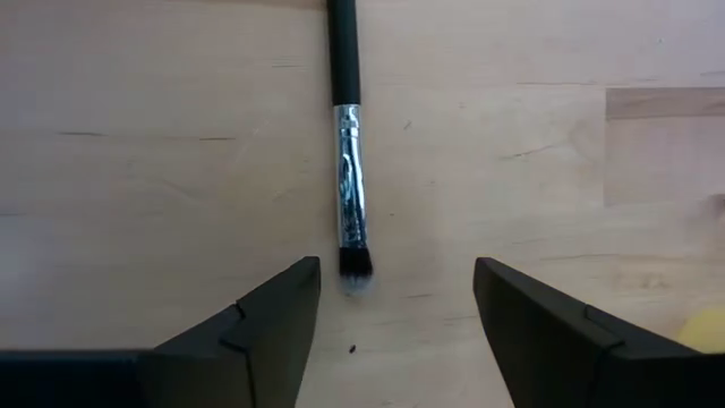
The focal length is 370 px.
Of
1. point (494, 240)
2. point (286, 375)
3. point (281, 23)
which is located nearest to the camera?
point (286, 375)

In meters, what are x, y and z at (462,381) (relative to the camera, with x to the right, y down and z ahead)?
(0.034, 0.060, 0.127)

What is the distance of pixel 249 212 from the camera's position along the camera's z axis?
0.334 ft

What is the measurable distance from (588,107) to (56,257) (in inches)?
6.60

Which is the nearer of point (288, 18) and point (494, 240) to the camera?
point (288, 18)

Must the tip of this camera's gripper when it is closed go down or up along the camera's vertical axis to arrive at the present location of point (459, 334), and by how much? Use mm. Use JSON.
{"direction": "down", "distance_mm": 24}

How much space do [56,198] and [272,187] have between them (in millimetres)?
52

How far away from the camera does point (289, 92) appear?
0.10m

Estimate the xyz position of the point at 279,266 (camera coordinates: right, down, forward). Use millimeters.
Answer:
(-25, 17, 106)

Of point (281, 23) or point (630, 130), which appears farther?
point (630, 130)

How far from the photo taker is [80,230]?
0.300 feet

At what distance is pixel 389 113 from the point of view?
0.11 metres

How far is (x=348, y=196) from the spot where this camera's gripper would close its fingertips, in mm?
27

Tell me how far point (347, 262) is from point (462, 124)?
0.185ft

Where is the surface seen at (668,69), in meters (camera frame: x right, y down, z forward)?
(0.114, -0.052, 0.136)

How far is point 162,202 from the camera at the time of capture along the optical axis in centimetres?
9.6

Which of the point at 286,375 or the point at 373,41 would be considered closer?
the point at 286,375

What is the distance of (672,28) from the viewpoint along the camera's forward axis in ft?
0.44

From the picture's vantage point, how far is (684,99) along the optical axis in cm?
14.0

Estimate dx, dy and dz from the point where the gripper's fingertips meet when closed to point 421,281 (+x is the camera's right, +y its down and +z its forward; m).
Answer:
(0.008, 0.005, 0.009)

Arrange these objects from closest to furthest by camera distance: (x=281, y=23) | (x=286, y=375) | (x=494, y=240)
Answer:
(x=286, y=375) → (x=281, y=23) → (x=494, y=240)

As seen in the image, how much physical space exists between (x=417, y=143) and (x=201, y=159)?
62 millimetres

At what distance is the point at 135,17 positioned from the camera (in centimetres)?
8.9

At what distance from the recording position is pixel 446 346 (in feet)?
0.41

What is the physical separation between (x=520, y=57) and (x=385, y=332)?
9.9 cm

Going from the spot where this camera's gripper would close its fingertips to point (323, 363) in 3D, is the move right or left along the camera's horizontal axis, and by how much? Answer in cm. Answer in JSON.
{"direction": "left", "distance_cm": 2.3}

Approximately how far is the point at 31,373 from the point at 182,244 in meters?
0.07
